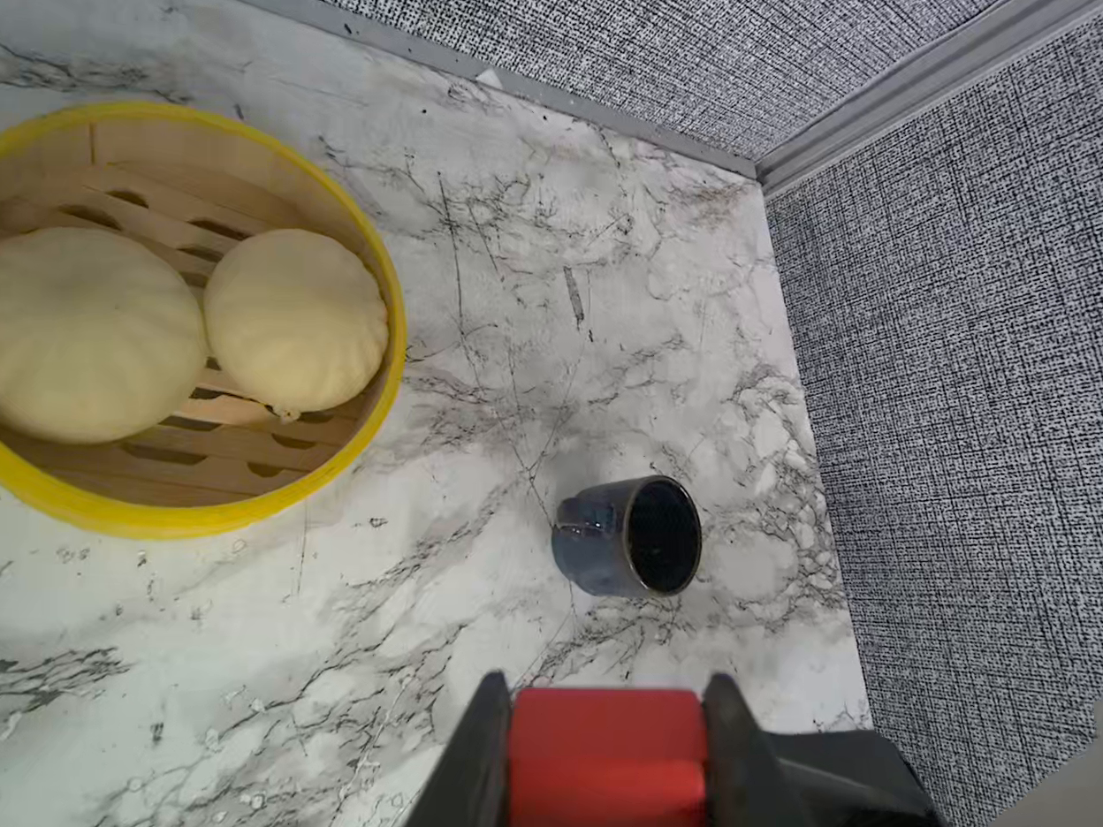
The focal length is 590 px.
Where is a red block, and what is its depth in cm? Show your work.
Pixel: (604, 750)
Edge pixels: (509, 786), (704, 788)
Apparent size = √((704 - 509)² + (788 - 786)²) = 195 px
True size ≈ 2.5 cm
Depth = focal length × true size / apparent size = 590 × 2.5 / 195 = 7.6 cm
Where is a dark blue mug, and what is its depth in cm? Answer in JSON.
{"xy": [616, 548], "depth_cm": 32.3}
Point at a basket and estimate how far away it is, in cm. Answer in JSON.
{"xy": [174, 176], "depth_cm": 26.9}
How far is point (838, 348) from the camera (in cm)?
66.3
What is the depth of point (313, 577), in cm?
29.2
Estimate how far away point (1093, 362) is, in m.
0.496
